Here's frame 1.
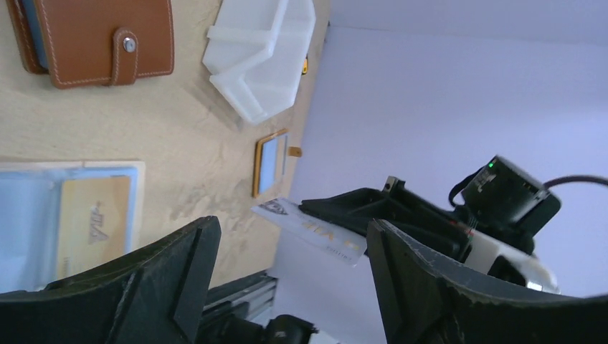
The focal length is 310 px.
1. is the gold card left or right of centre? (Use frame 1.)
left
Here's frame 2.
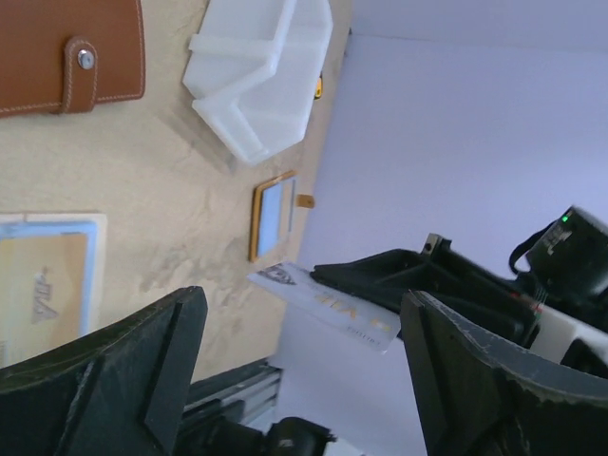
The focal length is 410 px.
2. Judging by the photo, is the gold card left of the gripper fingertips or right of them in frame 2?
left
